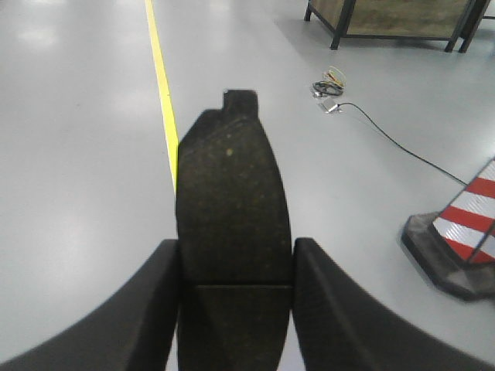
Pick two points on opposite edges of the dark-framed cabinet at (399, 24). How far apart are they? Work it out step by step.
True span ≈ 114.0 cm
Edges: (325, 24), (463, 24)
Span in pixels = 463 − 325 = 138 px
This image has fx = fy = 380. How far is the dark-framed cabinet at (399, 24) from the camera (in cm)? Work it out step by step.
Depth = focal length × true span / span in pixels = 380 × 114.0 / 138 = 313.9 cm
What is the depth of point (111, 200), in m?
1.51
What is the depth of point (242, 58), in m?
2.73
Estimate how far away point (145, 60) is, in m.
2.51
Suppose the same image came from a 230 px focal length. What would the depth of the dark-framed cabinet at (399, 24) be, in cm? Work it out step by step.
Depth = focal length × true span / span in pixels = 230 × 114.0 / 138 = 190.0 cm
